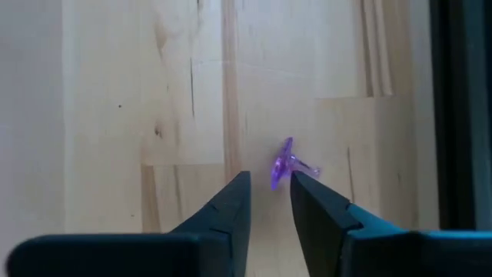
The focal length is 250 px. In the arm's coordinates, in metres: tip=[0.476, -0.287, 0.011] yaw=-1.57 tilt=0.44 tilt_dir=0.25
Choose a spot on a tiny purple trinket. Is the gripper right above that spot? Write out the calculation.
Tiny purple trinket: at (287, 164)
Spot straight below the gripper: (275, 179)
Offset right in the picture ≈ 0.006 m
Offset up in the picture ≈ 0.007 m
Picture right, in the arm's axes = (cos(yaw), sin(yaw)) = (cos(-1.57), sin(-1.57)) = (0.001, -1.000)
Picture up, in the arm's axes = (-sin(yaw), cos(yaw)) = (1.000, 0.001)
Move = offset right × picture right + offset up × picture up = 0.006 × (0.001, -1.000) + 0.007 × (1.000, 0.001) = (0.007, -0.006) m
New position = tip + move = (0.476, -0.287) + (0.007, -0.006) = (0.483, -0.293) m
Distance to move = √(0.007² + (-0.006)²) = 0.009 m
Lined up (within 0.02 m)? 0.009 < 0.02, so yes
